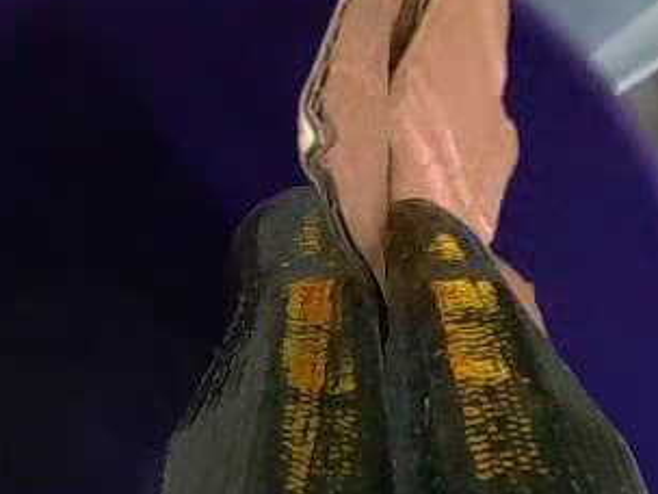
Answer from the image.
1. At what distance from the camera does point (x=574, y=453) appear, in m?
0.060 m.
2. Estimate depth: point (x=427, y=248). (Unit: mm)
76 mm.
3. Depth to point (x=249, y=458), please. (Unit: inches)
2.3 in.
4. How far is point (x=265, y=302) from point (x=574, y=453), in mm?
26 mm.
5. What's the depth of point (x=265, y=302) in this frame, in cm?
7.1 cm.
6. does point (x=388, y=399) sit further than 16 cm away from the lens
No.
